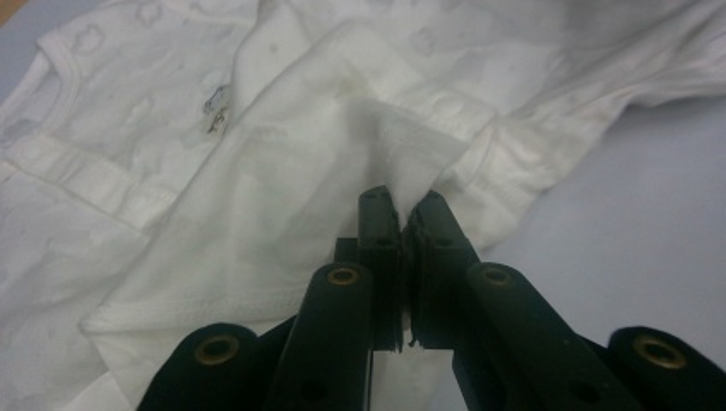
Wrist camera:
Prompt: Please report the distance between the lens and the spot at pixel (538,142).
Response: Looks like 4.8 inches.

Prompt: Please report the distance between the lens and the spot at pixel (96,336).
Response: Looks like 3.6 inches.

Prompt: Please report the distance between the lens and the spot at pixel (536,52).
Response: Looks like 6.8 inches.

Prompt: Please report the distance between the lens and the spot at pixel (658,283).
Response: Looks like 4.9 inches.

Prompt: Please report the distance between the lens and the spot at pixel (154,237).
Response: Looks like 3.9 inches.

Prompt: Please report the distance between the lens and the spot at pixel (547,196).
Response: Looks like 5.5 inches.

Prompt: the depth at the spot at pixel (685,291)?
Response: Roughly 4.8 inches.

